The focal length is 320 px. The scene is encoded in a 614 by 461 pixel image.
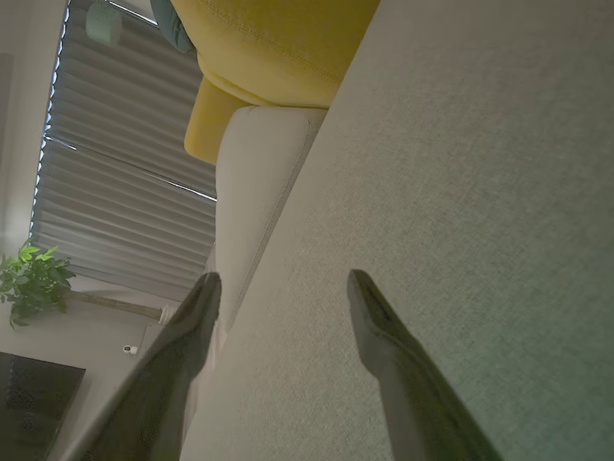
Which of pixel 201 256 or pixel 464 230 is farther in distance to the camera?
pixel 201 256

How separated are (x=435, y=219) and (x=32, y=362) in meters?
3.394

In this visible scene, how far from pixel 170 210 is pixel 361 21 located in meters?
3.686

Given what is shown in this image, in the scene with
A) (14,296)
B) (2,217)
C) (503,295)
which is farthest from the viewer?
(2,217)

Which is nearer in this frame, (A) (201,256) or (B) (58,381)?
(B) (58,381)

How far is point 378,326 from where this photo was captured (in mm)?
81

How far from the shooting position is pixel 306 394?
22.0 cm

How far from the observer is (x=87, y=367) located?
264.0cm

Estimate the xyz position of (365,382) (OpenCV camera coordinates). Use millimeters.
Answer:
(34, 87, 178)

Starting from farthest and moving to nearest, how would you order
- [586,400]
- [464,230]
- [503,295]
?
[464,230], [503,295], [586,400]

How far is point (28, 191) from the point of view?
327.4 cm

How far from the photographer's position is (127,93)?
127.32 inches

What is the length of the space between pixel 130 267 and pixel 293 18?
4164mm

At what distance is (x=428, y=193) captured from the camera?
0.185 metres

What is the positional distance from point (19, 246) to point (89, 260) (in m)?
0.789

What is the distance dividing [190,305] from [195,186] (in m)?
3.908

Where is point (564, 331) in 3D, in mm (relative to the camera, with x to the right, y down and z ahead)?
(90, 35, 112)

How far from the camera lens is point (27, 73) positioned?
2929mm

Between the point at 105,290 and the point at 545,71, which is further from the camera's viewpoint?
the point at 105,290

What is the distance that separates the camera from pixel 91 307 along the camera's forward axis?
129.40 inches

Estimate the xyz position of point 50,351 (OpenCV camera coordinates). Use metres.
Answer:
(-2.353, 1.108, 2.586)

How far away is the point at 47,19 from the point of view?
9.307ft

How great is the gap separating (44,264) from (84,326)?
2.417ft
